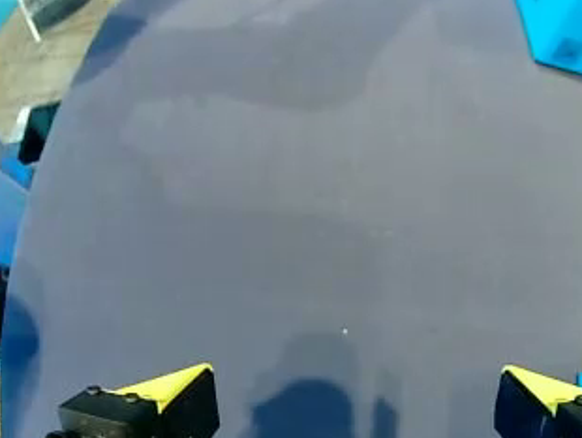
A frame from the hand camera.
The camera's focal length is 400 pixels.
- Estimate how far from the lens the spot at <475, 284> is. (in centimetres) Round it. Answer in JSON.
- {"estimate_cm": 35}
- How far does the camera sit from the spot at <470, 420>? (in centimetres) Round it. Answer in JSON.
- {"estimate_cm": 30}
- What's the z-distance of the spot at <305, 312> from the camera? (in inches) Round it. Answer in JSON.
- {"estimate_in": 14}
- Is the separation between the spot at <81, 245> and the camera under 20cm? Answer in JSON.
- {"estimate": false}
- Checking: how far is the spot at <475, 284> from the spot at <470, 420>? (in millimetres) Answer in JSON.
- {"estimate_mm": 133}
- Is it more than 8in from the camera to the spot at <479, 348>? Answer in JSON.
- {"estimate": true}
